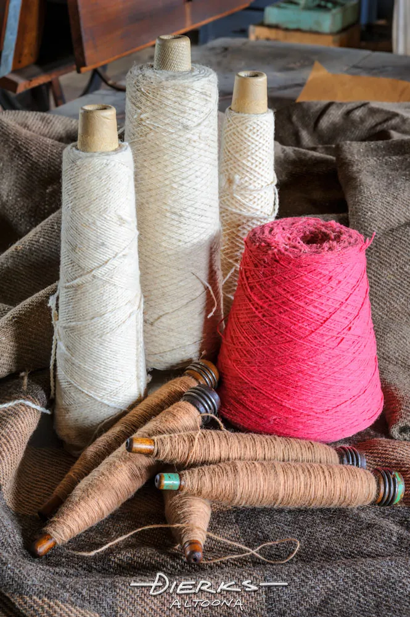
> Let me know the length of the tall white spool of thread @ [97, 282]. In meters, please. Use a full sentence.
The span of the tall white spool of thread @ [97, 282] along its longest direction is 0.276 meters.
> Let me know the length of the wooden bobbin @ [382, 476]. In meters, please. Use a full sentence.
The span of the wooden bobbin @ [382, 476] along its longest direction is 0.200 meters.
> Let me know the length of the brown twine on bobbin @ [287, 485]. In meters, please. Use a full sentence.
The span of the brown twine on bobbin @ [287, 485] along its longest direction is 0.193 meters.
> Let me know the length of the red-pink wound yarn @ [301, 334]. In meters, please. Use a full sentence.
The span of the red-pink wound yarn @ [301, 334] along its longest direction is 0.179 meters.
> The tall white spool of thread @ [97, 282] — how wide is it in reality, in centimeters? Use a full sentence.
The width of the tall white spool of thread @ [97, 282] is 6.4 centimeters.
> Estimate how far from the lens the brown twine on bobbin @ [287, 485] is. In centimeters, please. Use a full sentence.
Measured from the camera, the brown twine on bobbin @ [287, 485] is 78.7 centimeters away.
